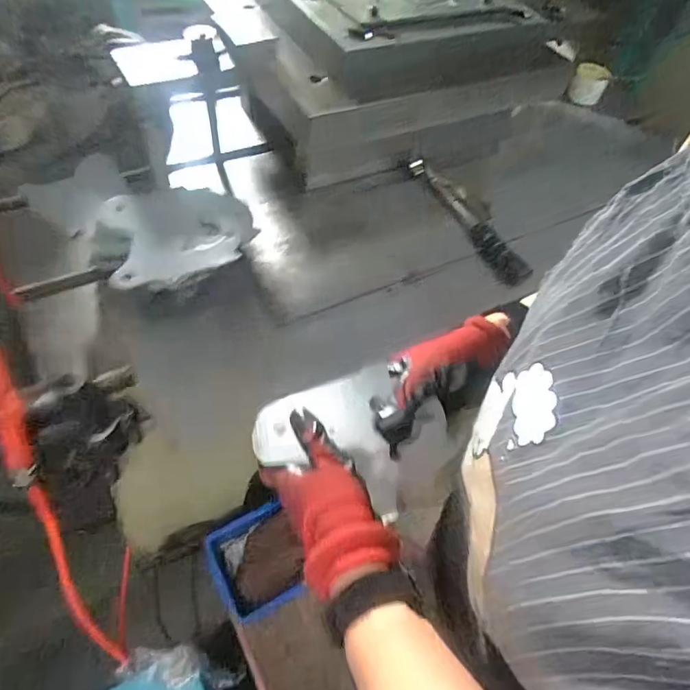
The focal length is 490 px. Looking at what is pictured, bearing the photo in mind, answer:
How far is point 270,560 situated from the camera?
3.527ft

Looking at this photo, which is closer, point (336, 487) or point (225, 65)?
point (336, 487)

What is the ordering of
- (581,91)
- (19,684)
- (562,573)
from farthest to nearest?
(19,684) > (581,91) > (562,573)

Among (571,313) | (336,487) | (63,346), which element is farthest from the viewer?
(63,346)

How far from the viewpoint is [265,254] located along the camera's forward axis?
63.0 centimetres

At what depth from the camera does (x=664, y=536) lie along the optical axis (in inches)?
6.42

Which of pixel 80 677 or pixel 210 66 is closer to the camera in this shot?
pixel 210 66

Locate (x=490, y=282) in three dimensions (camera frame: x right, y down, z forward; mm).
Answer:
(190, -82, 643)

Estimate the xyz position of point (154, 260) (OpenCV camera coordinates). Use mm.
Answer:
(-191, -84, 494)

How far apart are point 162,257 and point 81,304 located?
127 millimetres

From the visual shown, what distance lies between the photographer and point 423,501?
399 millimetres

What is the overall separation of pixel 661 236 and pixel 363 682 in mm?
301

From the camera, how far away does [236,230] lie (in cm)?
52.9

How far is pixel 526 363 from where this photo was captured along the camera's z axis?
269mm

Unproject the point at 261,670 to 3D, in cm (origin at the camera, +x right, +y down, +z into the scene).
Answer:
(-18.6, 72.8, 109.9)

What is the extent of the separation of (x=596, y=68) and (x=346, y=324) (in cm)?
77.4

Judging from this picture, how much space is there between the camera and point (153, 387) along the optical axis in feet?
1.839

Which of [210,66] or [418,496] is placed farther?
[210,66]

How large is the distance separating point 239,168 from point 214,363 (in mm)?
311

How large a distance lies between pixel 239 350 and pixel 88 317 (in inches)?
6.54

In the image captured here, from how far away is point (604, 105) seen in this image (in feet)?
3.164

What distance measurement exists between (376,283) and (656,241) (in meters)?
0.414

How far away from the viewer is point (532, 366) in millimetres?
263
